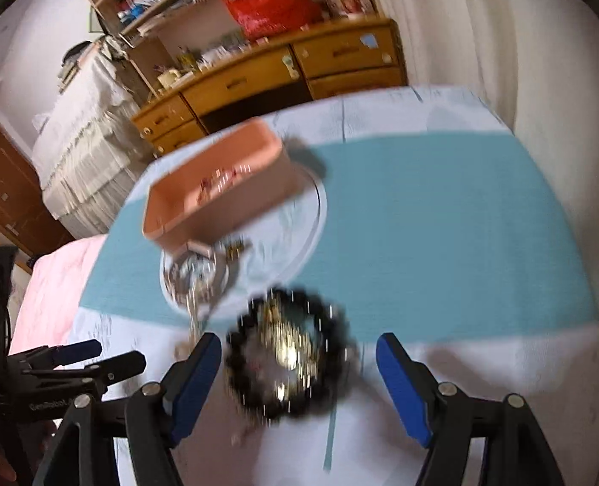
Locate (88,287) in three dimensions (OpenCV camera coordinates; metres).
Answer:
(-0.368, 0.068, 0.338)

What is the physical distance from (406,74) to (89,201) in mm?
1903

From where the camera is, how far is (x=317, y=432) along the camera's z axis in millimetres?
129

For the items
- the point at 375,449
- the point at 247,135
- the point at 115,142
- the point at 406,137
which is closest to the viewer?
the point at 375,449

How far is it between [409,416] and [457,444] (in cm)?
2.6

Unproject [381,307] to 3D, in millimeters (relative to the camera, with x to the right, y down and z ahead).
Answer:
(55, 42, 165)

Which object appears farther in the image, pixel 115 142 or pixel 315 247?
pixel 115 142

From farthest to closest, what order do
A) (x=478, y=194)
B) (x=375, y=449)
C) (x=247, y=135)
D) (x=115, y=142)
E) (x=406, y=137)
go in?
(x=115, y=142)
(x=247, y=135)
(x=406, y=137)
(x=478, y=194)
(x=375, y=449)

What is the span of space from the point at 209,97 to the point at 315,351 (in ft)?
3.473

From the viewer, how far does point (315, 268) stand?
0.661ft

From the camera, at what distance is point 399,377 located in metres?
0.083

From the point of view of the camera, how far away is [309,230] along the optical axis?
0.226m

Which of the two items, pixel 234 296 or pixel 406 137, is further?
pixel 406 137

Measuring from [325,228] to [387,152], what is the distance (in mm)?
115

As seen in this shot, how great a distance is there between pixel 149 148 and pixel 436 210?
143.9cm

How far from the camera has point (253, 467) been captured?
0.403ft

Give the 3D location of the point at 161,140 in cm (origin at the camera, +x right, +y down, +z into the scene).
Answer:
(-67.1, -51.8, 107.9)

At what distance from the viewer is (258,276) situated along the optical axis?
216mm

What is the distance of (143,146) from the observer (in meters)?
1.143

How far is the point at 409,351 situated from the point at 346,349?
4.1 centimetres

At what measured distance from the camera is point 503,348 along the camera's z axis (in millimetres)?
116

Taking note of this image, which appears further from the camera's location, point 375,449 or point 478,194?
point 478,194

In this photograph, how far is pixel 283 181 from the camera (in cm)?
24.9
